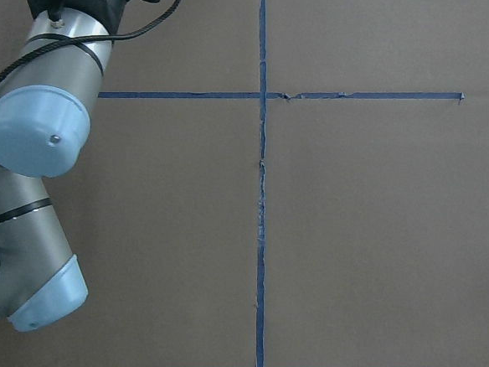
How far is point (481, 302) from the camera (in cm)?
79.0
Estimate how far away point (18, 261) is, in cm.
53.9
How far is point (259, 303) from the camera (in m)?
0.79
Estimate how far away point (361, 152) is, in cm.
86.5
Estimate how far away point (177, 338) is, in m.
0.77
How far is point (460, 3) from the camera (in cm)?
96.1
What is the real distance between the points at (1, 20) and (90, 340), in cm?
53.0
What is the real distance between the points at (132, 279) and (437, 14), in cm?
62.4
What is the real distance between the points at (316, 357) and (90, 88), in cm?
45.4
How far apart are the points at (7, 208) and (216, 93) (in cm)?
41.9
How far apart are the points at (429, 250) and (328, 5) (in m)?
0.42
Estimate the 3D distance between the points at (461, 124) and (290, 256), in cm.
33.0
